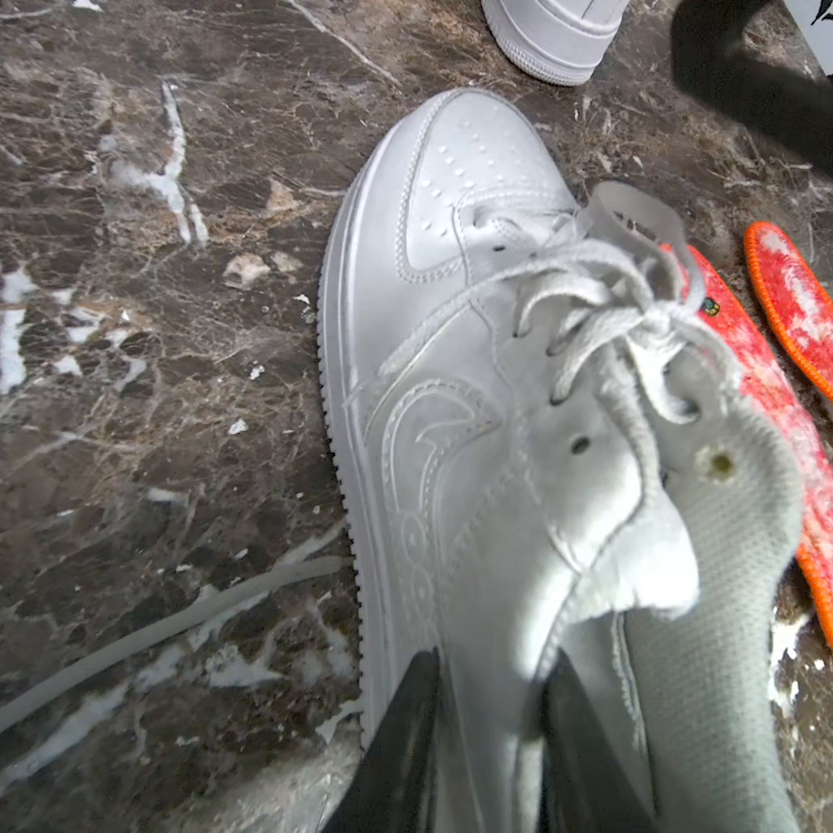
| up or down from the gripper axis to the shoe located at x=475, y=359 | up |
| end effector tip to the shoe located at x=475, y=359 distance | 7 cm |
